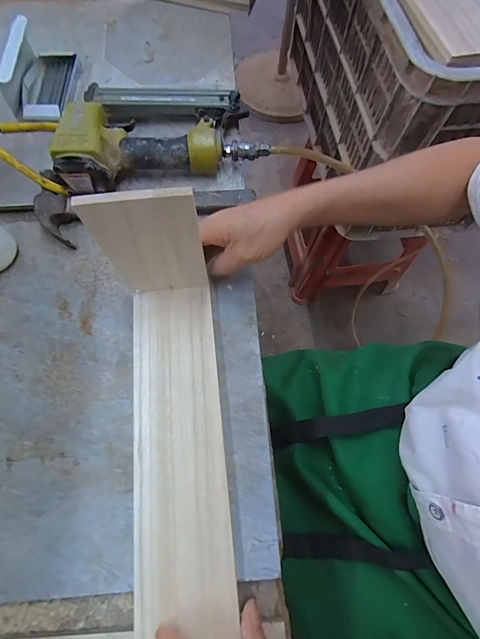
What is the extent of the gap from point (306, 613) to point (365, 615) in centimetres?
6.8

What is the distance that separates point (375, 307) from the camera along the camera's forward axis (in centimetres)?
109.9

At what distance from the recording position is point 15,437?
0.33 m

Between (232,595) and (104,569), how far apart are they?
117 mm

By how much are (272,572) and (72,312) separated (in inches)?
13.21

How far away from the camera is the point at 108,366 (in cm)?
35.0

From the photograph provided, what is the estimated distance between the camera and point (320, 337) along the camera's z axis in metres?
1.03

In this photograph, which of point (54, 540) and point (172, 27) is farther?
point (172, 27)

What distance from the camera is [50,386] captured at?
0.34m

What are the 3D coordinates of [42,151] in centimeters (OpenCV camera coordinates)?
(-26.7, -22.7, 43.2)

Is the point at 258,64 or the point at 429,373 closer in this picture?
the point at 429,373

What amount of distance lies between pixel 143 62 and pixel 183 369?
0.48 metres

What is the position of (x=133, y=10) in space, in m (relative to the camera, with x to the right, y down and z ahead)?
(-0.173, -0.504, 0.521)

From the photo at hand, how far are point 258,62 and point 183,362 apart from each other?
5.557 feet

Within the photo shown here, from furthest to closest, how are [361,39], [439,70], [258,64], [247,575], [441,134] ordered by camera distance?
[258,64] → [361,39] → [441,134] → [439,70] → [247,575]

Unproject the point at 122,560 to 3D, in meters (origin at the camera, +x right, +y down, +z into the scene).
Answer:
(-0.107, 0.220, 0.291)

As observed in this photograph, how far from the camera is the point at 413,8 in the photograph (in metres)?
0.37

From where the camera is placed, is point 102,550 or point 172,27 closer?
point 102,550

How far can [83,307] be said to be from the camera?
0.37m

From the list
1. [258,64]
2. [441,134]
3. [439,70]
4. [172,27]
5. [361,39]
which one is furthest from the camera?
[258,64]

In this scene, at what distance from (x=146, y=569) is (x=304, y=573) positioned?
20.4 cm

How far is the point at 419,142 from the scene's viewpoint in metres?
0.43

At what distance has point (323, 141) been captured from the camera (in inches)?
26.25
